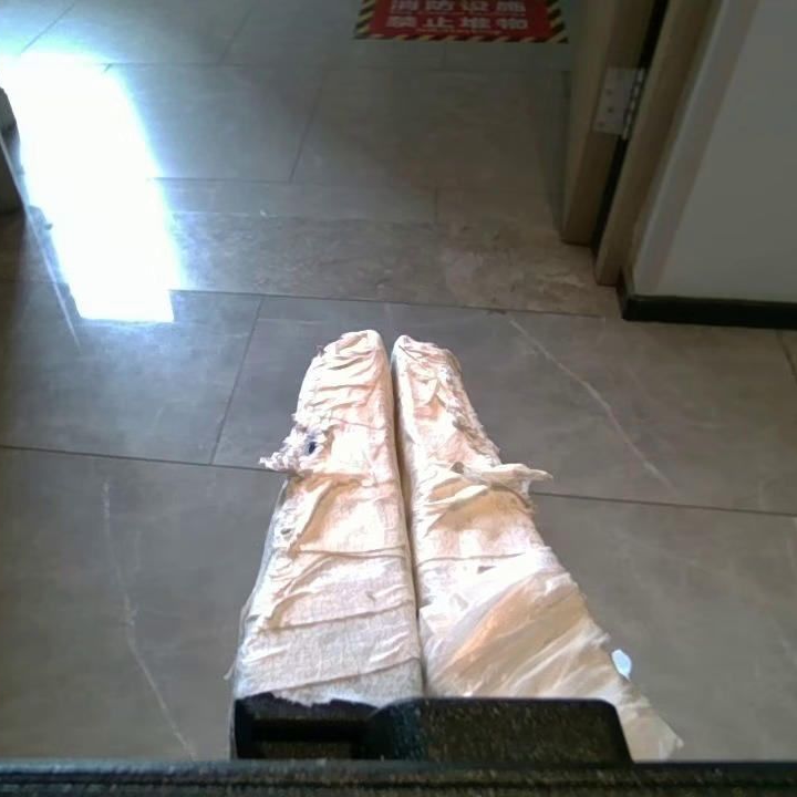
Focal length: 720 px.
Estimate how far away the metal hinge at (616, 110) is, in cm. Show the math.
Physical span ≈ 9.3 cm
Opposite edges: (611, 133), (626, 69)
Span in pixels = √((626 - 611)² + (133 - 69)²) = 66 px
Depth = focal length · physical span / span in pixels = 720 · 9.3 / 66 = 101.5 cm
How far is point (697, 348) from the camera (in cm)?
109.2
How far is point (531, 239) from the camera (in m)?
1.311
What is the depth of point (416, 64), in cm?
192.5
